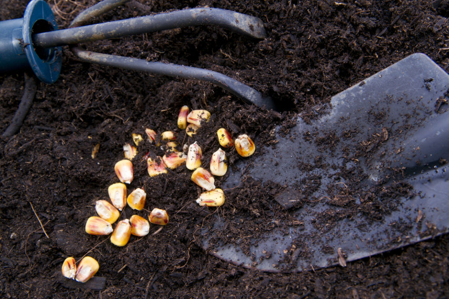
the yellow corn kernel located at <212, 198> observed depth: 14.4 centimeters
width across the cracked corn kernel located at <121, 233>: 0.7 centimeters
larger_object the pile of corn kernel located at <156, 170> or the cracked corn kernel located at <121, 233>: the pile of corn kernel
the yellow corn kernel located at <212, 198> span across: 0.7 centimeters
